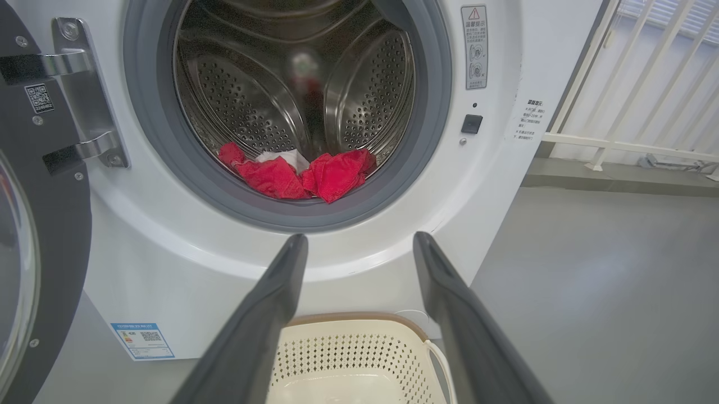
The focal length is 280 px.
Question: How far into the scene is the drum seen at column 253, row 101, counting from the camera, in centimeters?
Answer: 60.6 cm

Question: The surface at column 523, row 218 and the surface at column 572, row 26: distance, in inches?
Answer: 38.6 in

